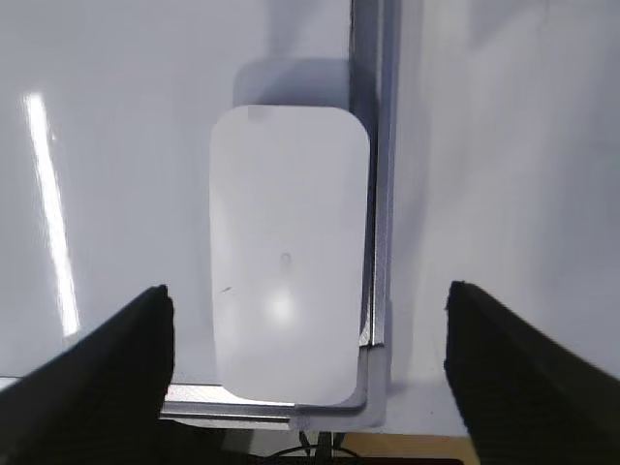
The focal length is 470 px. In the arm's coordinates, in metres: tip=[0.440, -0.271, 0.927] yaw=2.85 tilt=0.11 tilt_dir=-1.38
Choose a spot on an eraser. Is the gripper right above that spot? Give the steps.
Eraser: pixel (289, 257)
Spot straight below the gripper: (313, 221)
Gap right in the picture ≈ -0.010 m
Gap up in the picture ≈ -0.016 m
Picture right, in the arm's axes = (cos(yaw), sin(yaw)) = (cos(2.85), sin(2.85)) = (-0.958, 0.287)
Picture up, in the arm's axes = (-sin(yaw), cos(yaw)) = (-0.287, -0.958)
Move = gap right * picture right + gap up * picture up = -0.010 * (-0.958, 0.287) + (-0.016) * (-0.287, -0.958) = (0.014, 0.012) m
Goal = tip + move = (0.440, -0.271) + (0.014, 0.012) = (0.454, -0.259) m
Distance to move = sqrt(0.014^2 + 0.012^2) = 0.018 m
Lined up (within 0.02 m)? 0.018 < 0.02, so yes
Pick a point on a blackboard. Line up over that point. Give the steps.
Blackboard: pixel (116, 193)
Spot straight below the gripper: (313, 221)
Gap right in the picture ≈ -0.096 m
Gap up in the picture ≈ -0.002 m
Picture right, in the arm's axes = (cos(yaw), sin(yaw)) = (cos(2.85), sin(2.85)) = (-0.958, 0.287)
Picture up, in the arm's axes = (-sin(yaw), cos(yaw)) = (-0.287, -0.958)
Move = gap right * picture right + gap up * picture up = -0.096 * (-0.958, 0.287) + (-0.002) * (-0.287, -0.958) = (0.093, -0.026) m
Goal = tip + move = (0.440, -0.271) + (0.093, -0.026) = (0.533, -0.297) m
Distance to move = sqrt(0.093^2 + (-0.026)^2) = 0.097 m
Already lined up (within 0.02 m)? 0.097 >= 0.02, so no
